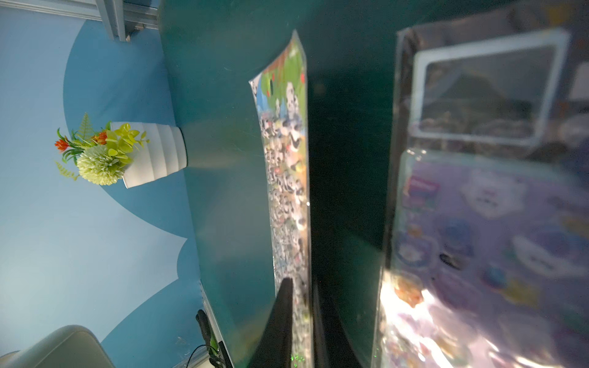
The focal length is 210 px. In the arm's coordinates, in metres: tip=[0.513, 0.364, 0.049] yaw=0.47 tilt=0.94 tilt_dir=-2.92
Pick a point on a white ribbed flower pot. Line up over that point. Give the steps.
White ribbed flower pot: at (158, 160)
Spot straight below the gripper: (348, 269)
Gap right in the image ≈ -0.432 m
Gap up in the image ≈ -0.004 m
Image right, in the arm's axes = (cos(yaw), sin(yaw)) = (cos(0.47), sin(0.47)) = (0.892, 0.453)
Image up, in the arm's axes = (-sin(yaw), cos(yaw)) = (-0.453, 0.892)
Move = gap right × image right + gap up × image up = -0.432 × (0.892, 0.453) + (-0.004) × (-0.453, 0.892) = (-0.384, -0.199) m
Target = tip + move = (0.513, 0.364) + (-0.384, -0.199) = (0.129, 0.165) m
Length of the move = √((-0.384)² + (-0.199)²) = 0.433 m
Lined up before the move (within 0.02 m)? 0.433 ≥ 0.02, so no
